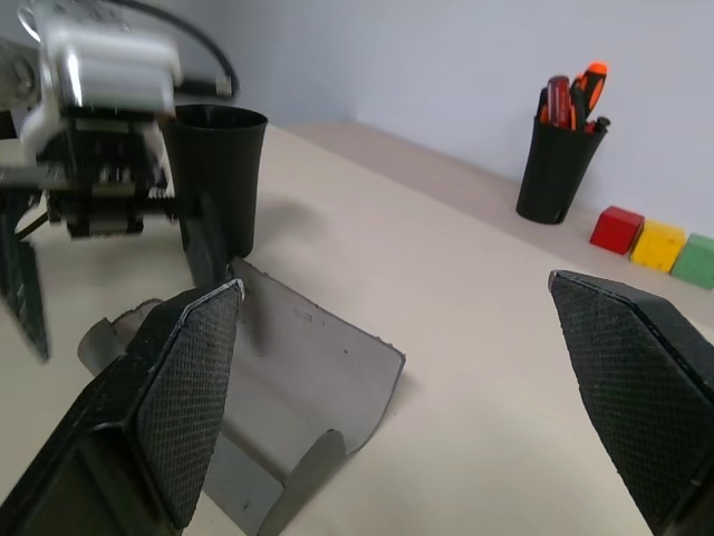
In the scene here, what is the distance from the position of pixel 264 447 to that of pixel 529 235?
41.6 cm

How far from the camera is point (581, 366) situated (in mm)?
87

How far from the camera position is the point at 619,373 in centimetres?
7.4

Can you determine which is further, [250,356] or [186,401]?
[250,356]

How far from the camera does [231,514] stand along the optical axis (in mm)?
169

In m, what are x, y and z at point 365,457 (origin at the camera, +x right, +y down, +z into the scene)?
(0.007, 0.099, 0.229)

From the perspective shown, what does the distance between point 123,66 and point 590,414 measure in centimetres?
20.5

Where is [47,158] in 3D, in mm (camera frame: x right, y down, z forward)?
(-146, -53, 208)

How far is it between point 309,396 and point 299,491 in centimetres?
6.2

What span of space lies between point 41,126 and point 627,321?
24.3 cm

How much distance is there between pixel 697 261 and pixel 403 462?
419mm

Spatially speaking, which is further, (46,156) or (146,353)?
(46,156)

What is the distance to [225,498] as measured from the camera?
0.173 metres

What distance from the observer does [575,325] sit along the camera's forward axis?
0.297 ft

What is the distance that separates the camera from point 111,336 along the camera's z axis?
0.240 metres

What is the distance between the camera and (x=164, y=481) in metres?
0.062

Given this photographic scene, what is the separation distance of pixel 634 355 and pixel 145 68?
0.674ft

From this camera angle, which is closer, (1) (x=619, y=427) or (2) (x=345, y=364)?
(1) (x=619, y=427)

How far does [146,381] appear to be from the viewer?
6.1cm

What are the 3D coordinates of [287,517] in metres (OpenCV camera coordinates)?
(-0.029, 0.113, 0.196)

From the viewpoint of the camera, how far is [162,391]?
6.3 centimetres
